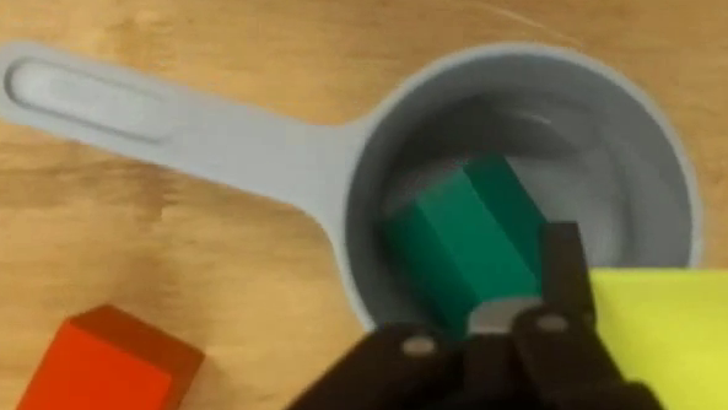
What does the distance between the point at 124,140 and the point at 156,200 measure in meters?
0.06

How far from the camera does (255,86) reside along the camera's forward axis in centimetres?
27.0

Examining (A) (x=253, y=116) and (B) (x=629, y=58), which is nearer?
(A) (x=253, y=116)

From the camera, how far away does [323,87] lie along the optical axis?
0.880ft

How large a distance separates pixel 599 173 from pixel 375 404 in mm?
164

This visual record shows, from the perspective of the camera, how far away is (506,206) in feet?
0.75

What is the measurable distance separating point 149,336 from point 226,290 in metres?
0.02

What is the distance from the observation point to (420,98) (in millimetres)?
219

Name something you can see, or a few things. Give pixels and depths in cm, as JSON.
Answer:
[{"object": "yellow block", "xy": [699, 360], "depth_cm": 14.0}, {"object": "grey measuring cup", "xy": [515, 54], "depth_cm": 20.5}, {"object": "green block", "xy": [464, 243], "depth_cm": 22.5}, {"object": "orange-red block", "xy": [92, 395], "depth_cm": 24.7}]

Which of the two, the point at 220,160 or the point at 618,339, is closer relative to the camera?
the point at 618,339

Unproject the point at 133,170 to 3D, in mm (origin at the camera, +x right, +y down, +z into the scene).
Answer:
(-65, -10, 274)

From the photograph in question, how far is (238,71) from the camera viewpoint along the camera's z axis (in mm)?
270

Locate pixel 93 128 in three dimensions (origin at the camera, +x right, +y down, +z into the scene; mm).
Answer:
(-60, -18, 216)

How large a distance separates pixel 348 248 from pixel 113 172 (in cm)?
9.5

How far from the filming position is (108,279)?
10.84 inches

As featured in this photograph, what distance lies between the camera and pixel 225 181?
211 millimetres

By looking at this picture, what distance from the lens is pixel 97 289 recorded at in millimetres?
276
